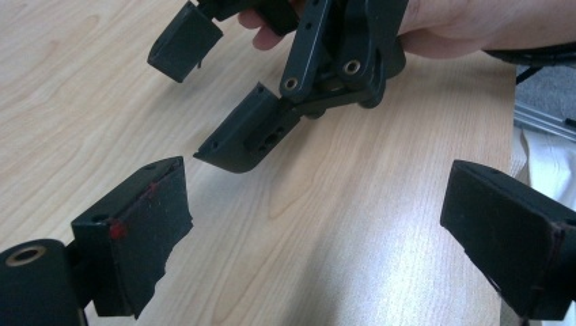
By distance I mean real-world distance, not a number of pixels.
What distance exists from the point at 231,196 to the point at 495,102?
8.56 inches

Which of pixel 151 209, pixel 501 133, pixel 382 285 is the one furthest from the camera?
pixel 501 133

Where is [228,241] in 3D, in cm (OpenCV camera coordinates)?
(-3.2, 4.3, 16.1)

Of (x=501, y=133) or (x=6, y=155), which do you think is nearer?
(x=6, y=155)

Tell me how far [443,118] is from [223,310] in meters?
0.197

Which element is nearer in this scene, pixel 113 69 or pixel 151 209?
pixel 151 209

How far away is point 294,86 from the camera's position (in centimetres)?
11.0

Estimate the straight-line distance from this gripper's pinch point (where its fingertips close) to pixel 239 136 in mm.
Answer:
34

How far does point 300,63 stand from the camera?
0.112m

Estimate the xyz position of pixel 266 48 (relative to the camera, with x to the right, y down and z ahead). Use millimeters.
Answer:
(-15, -80, 205)

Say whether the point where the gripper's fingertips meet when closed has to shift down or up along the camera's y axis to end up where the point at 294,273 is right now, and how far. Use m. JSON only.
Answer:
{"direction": "down", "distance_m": 0.050}

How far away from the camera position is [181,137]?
0.195 meters

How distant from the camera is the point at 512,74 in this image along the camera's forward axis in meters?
0.251

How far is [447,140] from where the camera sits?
0.686ft

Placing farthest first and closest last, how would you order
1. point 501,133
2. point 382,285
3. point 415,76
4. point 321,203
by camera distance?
point 415,76
point 501,133
point 321,203
point 382,285

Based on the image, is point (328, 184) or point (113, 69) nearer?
point (328, 184)

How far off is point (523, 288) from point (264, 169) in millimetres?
140

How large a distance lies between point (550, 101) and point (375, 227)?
4.696ft

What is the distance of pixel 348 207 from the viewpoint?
0.177 m

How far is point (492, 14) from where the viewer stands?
160 mm

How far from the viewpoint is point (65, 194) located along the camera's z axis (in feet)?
0.555

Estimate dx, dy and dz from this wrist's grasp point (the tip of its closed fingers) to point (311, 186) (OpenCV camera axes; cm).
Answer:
(0.5, 0.7, 6.9)

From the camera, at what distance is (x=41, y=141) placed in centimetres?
18.7

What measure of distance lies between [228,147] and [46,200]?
12.7cm

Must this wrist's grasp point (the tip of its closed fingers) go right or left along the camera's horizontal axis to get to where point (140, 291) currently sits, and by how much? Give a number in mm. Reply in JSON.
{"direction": "left", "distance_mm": 45}

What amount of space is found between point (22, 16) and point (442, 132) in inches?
14.03

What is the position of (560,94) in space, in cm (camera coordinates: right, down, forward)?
(110.3, -28.0, 118.7)
